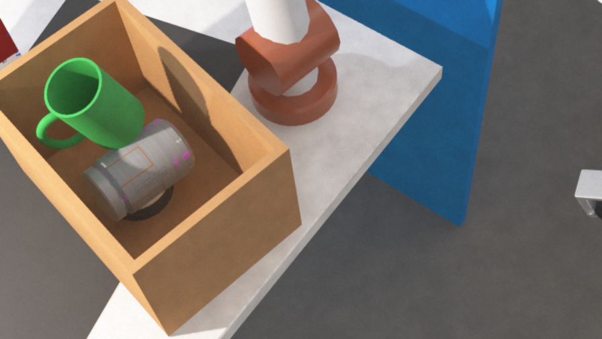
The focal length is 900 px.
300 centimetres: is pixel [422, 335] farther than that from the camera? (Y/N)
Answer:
N
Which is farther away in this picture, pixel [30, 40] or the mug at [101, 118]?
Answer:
pixel [30, 40]
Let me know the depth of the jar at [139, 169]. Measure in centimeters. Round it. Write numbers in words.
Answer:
ninety-nine centimetres
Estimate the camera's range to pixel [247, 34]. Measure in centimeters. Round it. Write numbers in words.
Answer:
one hundred four centimetres
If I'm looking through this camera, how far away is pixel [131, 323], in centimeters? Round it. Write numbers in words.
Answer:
one hundred two centimetres
